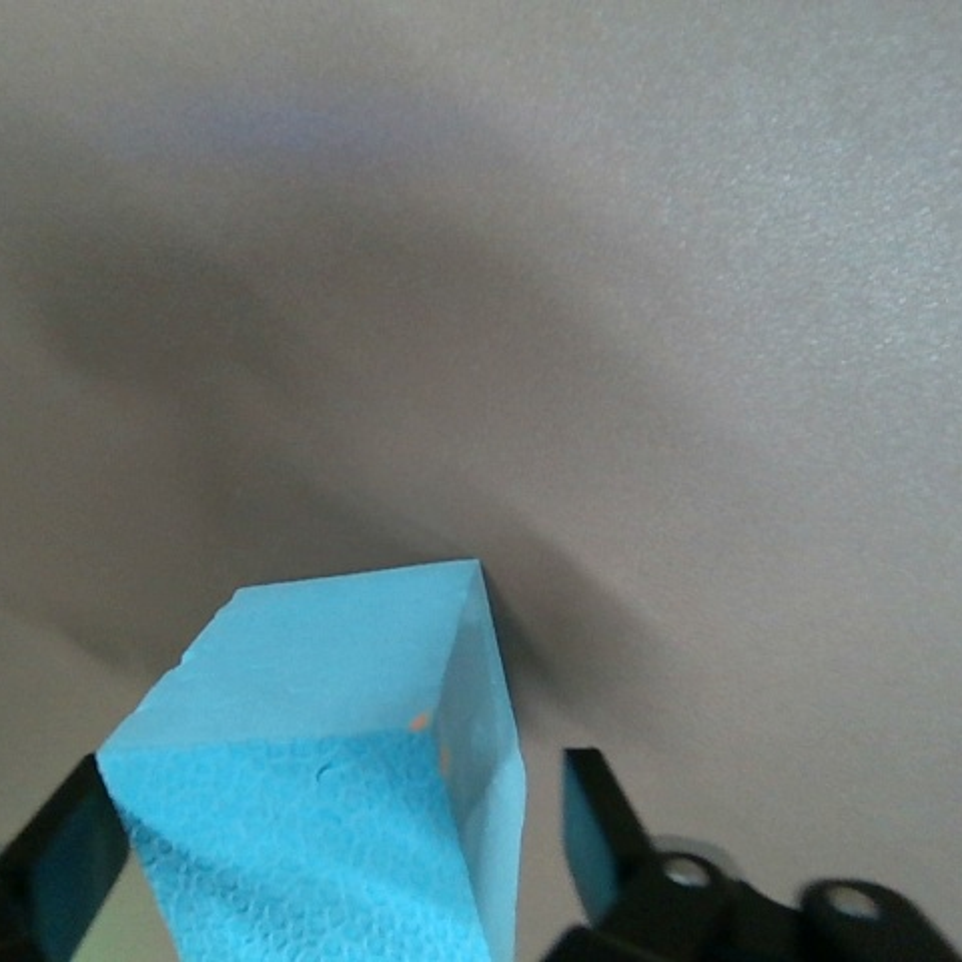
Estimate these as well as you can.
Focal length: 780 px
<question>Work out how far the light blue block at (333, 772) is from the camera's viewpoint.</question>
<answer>11.3 centimetres</answer>
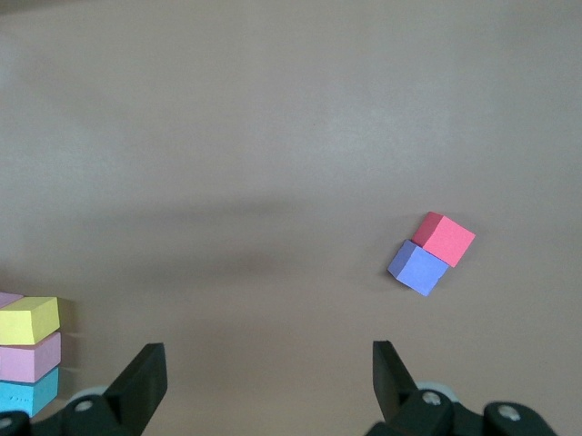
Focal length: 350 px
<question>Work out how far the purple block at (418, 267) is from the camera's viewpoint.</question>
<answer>54.0 centimetres</answer>
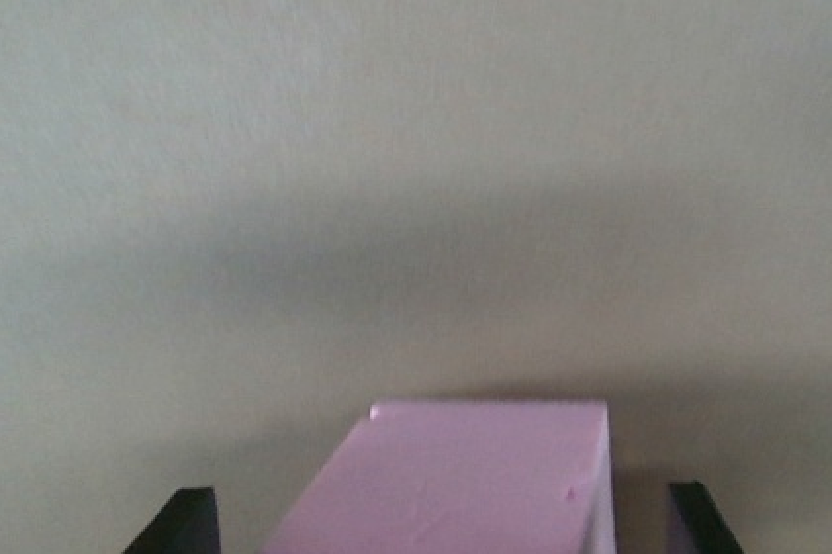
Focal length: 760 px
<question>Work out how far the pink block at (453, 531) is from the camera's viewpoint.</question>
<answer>13.9 centimetres</answer>
